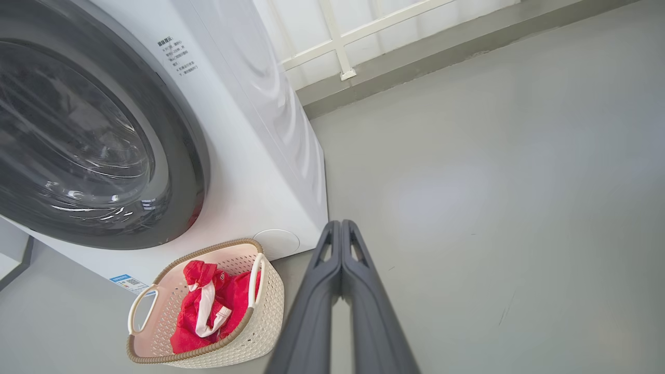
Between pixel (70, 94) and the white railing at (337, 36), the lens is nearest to pixel (70, 94).
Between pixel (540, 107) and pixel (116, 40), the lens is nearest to pixel (116, 40).
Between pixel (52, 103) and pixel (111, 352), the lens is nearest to pixel (52, 103).
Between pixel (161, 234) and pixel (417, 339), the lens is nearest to pixel (417, 339).
